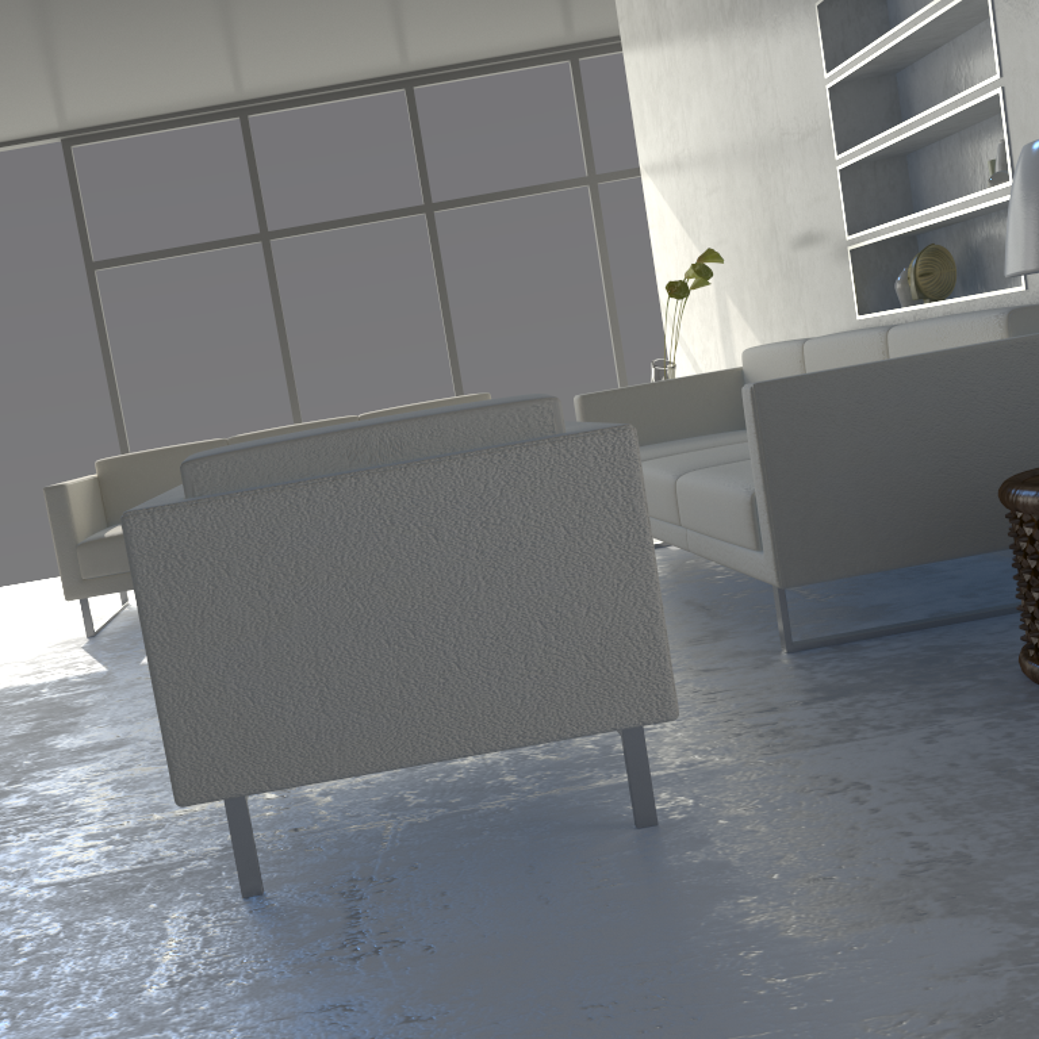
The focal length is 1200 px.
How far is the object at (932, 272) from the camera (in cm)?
353.6
